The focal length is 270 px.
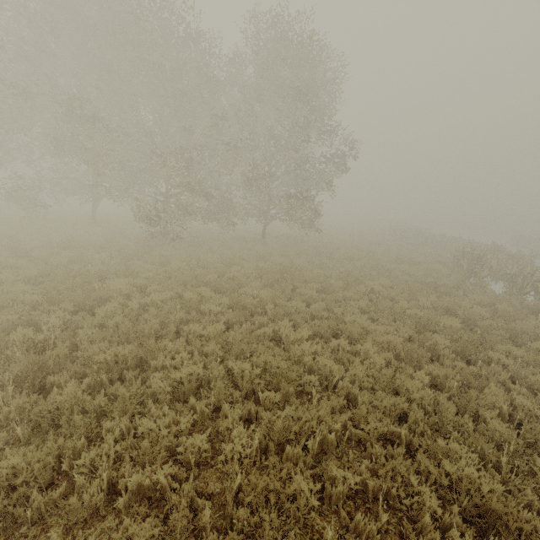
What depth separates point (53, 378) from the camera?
5.02 metres

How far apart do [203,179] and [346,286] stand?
11655mm

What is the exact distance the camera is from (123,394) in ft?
15.0

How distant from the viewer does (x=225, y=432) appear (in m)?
4.18

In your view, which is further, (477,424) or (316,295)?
(316,295)

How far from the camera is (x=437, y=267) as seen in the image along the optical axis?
17.5 metres

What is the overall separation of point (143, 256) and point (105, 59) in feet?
37.1

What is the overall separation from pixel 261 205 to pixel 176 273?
14.2 meters

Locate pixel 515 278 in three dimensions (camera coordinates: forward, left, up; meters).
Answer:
(15.04, -13.70, -0.45)

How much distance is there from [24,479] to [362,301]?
9.06 m

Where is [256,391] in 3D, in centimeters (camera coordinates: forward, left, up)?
(533, 27, -239)

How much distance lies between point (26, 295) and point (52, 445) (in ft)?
18.6

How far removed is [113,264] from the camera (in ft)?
38.6

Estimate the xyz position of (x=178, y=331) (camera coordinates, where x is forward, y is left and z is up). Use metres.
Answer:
(7.62, 2.58, -1.73)

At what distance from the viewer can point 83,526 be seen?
3131 millimetres

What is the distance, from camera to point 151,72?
1438 cm

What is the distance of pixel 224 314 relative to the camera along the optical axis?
27.7 feet

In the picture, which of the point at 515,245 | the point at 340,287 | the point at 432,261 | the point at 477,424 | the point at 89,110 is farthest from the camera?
the point at 515,245

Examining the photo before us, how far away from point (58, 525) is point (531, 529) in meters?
5.25

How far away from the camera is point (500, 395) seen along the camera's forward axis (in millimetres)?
5621

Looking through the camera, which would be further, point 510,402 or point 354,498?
point 510,402

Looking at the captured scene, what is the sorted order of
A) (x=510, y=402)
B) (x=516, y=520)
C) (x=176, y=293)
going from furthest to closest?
(x=176, y=293) → (x=510, y=402) → (x=516, y=520)

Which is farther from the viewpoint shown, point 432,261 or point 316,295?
point 432,261
